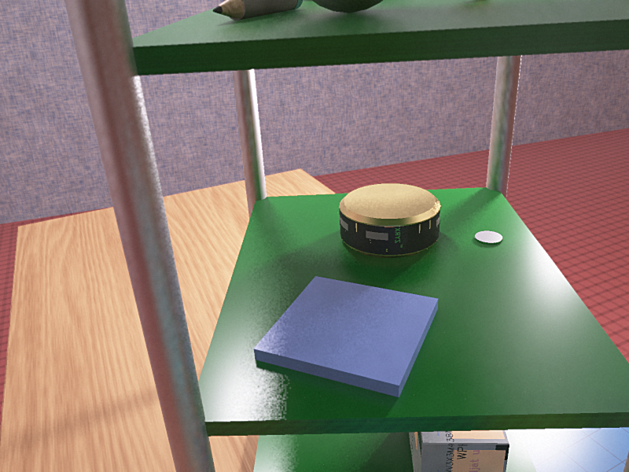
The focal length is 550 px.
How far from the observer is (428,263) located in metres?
0.434

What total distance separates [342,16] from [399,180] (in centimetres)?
266.7

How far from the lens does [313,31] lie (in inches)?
8.80

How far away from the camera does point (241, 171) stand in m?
2.905

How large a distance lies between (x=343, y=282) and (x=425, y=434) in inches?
5.36

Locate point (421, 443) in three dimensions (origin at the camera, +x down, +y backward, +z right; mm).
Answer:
(157, -414, 81)

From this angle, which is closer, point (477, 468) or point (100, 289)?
point (477, 468)

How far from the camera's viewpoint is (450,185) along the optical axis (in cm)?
280.0

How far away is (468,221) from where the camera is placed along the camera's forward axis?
1.633 feet

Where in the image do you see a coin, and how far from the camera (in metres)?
(488, 237), 0.462 metres

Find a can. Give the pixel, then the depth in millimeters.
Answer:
(389, 220), 429 millimeters

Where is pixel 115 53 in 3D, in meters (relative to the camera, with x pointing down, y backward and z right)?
(-0.068, -0.203, -0.074)

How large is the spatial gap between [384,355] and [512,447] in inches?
10.35

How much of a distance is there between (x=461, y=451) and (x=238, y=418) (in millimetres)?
204

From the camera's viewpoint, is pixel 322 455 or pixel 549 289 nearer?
pixel 549 289

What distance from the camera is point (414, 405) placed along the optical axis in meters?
0.296

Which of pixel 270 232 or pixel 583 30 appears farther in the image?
pixel 270 232

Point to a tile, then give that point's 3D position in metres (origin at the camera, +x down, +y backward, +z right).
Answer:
(351, 334), at (0.062, -0.342, 0.023)

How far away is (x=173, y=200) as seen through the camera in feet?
3.724

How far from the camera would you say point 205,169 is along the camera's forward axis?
2.846m
